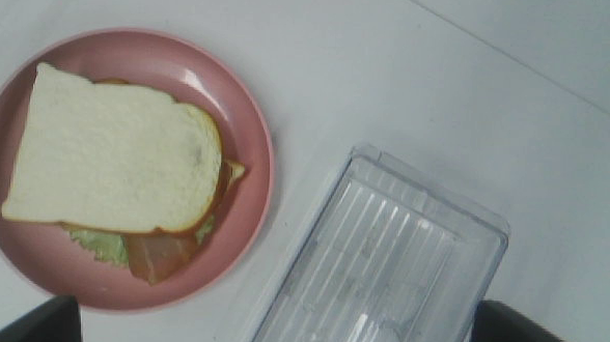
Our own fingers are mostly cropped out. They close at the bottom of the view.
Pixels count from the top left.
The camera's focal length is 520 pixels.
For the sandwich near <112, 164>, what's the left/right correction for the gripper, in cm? left: 10
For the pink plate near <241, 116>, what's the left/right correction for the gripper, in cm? left: 2
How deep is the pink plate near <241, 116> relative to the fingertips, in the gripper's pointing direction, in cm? 29
